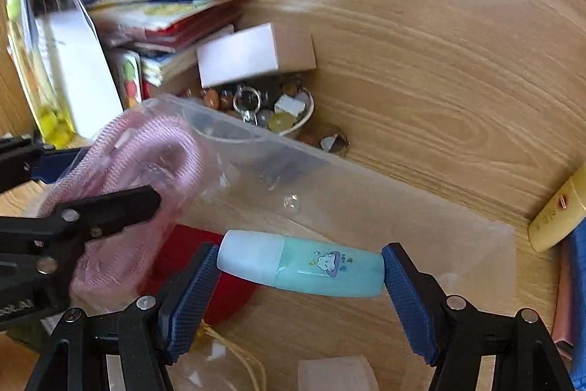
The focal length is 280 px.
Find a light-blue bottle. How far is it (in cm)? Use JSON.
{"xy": [304, 263], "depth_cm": 10.5}
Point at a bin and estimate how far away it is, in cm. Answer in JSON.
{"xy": [437, 221], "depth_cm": 14.0}
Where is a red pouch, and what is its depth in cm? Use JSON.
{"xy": [176, 252], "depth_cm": 16.2}
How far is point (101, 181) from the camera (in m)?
0.11
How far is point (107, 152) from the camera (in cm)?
11.7
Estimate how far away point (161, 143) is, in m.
0.13
